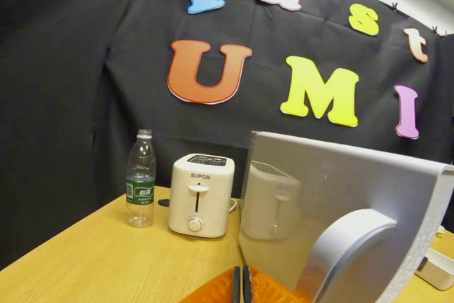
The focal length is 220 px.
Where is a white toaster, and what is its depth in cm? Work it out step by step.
Location: (203, 171)
Endpoints: (171, 192), (230, 198)
Size in pixels = √((230 − 171)² + (198 − 192)²) = 59 px
Real size ≈ 11.3 cm
Depth = focal length × real size ÷ size in pixels = 220 × 11.3 ÷ 59 = 42.1 cm
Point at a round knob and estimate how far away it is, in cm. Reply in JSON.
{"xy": [193, 224], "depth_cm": 40.5}
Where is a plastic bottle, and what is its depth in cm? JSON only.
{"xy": [141, 160], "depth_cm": 39.8}
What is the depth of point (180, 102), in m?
0.74
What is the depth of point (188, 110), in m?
0.75
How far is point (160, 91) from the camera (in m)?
0.71
